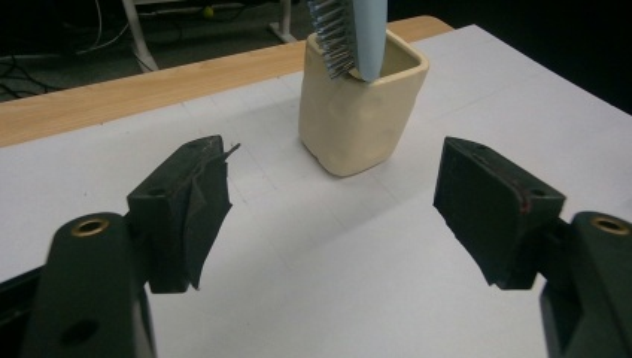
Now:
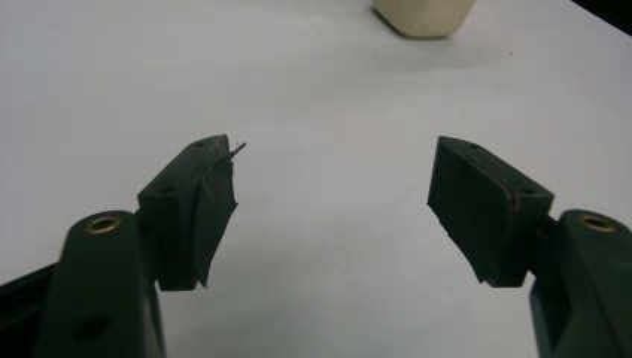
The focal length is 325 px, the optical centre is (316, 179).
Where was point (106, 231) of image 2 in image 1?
on the gripper
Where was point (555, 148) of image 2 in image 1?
[498, 301]
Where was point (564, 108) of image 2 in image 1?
hidden
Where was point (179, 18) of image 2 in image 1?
hidden
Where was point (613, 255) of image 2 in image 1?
on the gripper
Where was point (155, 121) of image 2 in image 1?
out of view
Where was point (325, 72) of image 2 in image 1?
[252, 269]
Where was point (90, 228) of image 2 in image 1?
on the gripper
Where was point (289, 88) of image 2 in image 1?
[213, 314]
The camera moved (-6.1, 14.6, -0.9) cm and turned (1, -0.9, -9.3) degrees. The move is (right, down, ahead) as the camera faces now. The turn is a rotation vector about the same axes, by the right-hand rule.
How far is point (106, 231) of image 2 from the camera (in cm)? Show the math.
Same point in image 1: it moves with the camera, so can't triangulate
Depth by eye: about 6.8 cm
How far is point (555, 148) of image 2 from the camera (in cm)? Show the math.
Same point in image 1: (498, 301)
Lens distortion: small
With the camera's turn undone = (498, 301) rotated by (-1, 0.9, 9.3) degrees = (483, 337)
Disparity in y = 337 - 148 = 189 px
Pixels from centre = 337 - 179 = 158 px
Depth = (focal length * move down - pixels from centre * move ahead) / disparity = (325 * 14.6 - 158 * (-0.9)) / 189 = (4745 - (-142.2)) / 189 = 4887.2 / 189 = 25.9 cm
